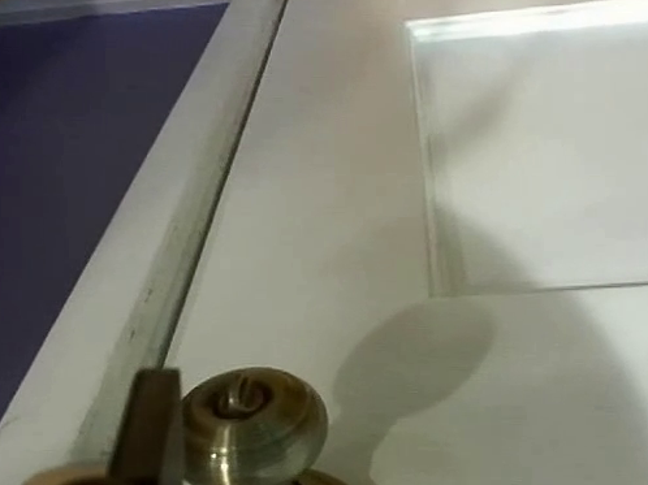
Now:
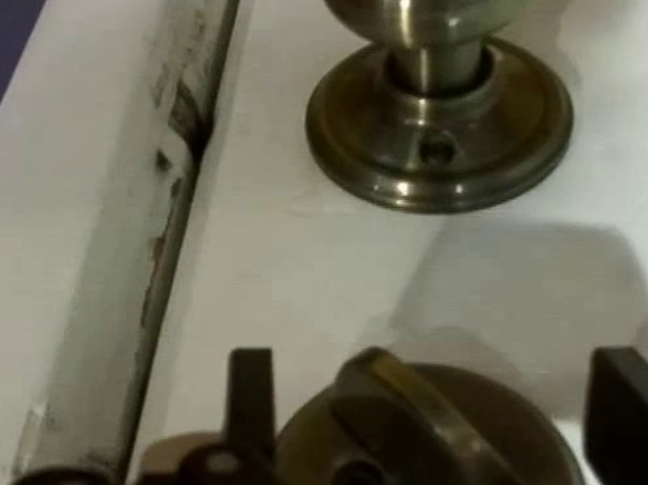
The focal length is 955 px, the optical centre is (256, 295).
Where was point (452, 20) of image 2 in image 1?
[261, 475]
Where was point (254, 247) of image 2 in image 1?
out of view
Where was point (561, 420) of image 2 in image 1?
out of view
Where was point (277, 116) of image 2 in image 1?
out of view
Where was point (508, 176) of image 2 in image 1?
out of view
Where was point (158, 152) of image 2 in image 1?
out of view
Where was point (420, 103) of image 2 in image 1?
out of view
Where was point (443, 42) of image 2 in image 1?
out of view
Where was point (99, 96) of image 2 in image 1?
out of view
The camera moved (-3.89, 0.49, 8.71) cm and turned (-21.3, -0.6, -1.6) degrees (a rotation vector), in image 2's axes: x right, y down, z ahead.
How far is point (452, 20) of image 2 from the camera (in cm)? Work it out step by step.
In image 1: (261, 475)
Lens distortion: small
Corrected for the turn = (261, 475) rotated by (21.3, 0.6, 1.6) degrees = (271, 116)
Shift in x = 271 - 452 = -181 px
Pixels from centre = 271 - 256 = 15 px
Depth = (focal length * move right - pixels from centre * move ahead) / shift = (955 * (-3.89) - 15 * 8.71) / (-181) = (-3714.95 - 130.65) / (-181) = -3845.6 / (-181) = 21.2 cm
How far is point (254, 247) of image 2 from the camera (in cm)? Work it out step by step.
In image 1: out of view, so can't triangulate
Depth by eye ~ 23.3 cm
